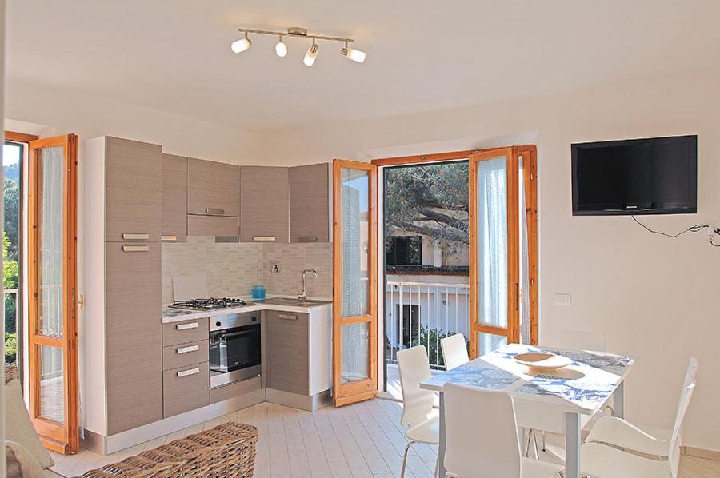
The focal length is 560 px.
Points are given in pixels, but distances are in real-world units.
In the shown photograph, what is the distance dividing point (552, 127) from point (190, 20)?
9.39ft

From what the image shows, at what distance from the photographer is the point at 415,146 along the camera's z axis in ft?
17.1

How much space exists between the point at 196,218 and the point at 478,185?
2511 millimetres

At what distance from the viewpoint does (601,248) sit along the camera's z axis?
4289 millimetres

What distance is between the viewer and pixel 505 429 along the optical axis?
240 cm

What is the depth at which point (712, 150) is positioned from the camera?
3.91 m

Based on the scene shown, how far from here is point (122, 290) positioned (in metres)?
4.12

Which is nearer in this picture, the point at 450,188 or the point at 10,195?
the point at 10,195

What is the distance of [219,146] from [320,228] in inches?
53.4

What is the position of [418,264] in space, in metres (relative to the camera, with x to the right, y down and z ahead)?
(0.77, 0.34, 7.45)

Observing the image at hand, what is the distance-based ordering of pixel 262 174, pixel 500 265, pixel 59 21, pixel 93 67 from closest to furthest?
pixel 59 21
pixel 93 67
pixel 500 265
pixel 262 174

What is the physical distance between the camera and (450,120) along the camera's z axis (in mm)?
4977

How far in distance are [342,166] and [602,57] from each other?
95.5 inches

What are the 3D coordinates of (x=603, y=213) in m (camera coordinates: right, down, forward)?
(1.82, -0.19, 4.22)

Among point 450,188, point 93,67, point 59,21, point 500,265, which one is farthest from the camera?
point 450,188

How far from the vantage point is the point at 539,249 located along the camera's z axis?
180 inches

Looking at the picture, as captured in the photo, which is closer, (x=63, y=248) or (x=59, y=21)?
(x=59, y=21)

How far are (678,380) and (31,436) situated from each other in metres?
4.03

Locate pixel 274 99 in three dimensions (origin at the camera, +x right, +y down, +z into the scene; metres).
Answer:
(-0.72, -1.16, 4.70)

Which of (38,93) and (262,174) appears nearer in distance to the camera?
(38,93)

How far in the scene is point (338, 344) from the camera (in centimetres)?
521

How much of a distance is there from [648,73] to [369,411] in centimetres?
353

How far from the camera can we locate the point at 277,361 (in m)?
5.30
